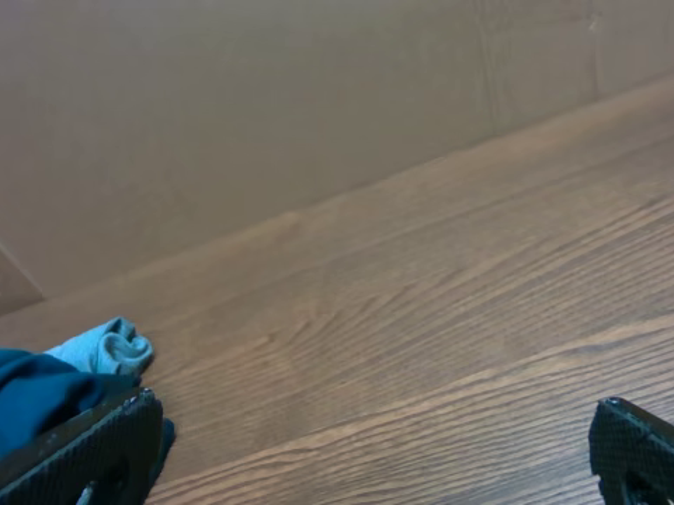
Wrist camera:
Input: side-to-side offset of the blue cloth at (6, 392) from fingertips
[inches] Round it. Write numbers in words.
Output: Left: nine inches
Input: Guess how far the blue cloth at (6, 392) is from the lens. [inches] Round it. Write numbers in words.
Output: Ten inches
